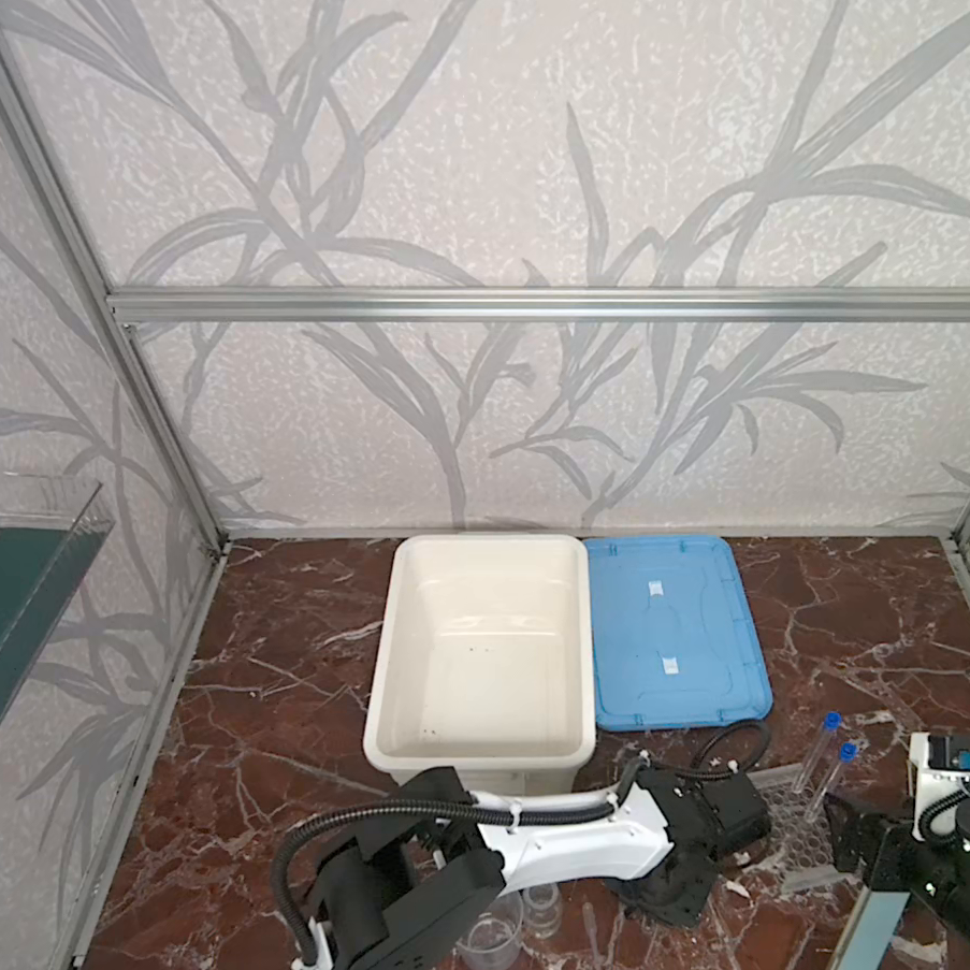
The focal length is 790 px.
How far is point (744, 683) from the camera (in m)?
1.061
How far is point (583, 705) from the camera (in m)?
0.837
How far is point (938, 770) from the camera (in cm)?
66.1
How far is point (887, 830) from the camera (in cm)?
66.7
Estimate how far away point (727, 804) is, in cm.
70.7
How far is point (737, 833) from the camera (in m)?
0.713
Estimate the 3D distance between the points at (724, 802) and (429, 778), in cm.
30.6
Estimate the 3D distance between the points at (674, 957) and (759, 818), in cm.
22.5
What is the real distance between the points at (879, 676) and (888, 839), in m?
0.448
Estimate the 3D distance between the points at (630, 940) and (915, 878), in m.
0.323
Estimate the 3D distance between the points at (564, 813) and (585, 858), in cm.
3.8
